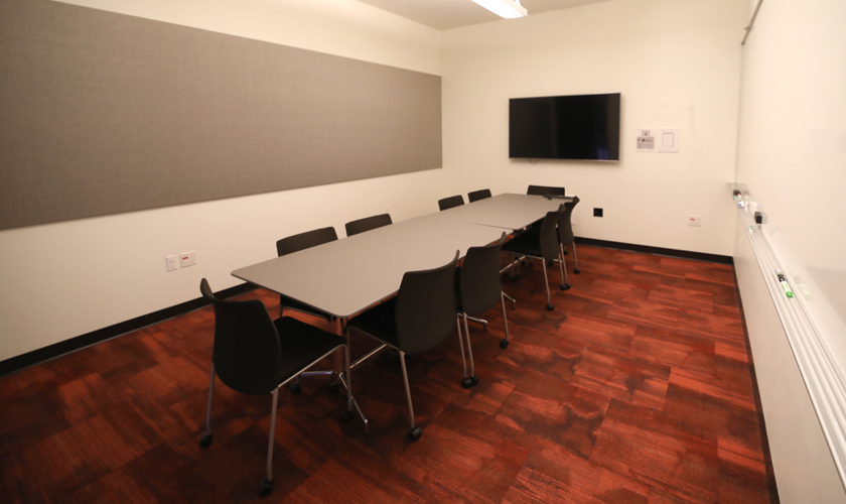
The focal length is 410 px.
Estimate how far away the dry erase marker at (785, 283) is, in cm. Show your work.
Opposite edges: (777, 268), (791, 298)
Physical span parallel to the image plane ≈ 13.1 cm
Span in pixels = √((791 − 777)² + (298 − 268)²) = 33 px
Distance from the camera = focal length × physical span ÷ span in pixels = 410 × 13.1 ÷ 33 = 162.8 cm
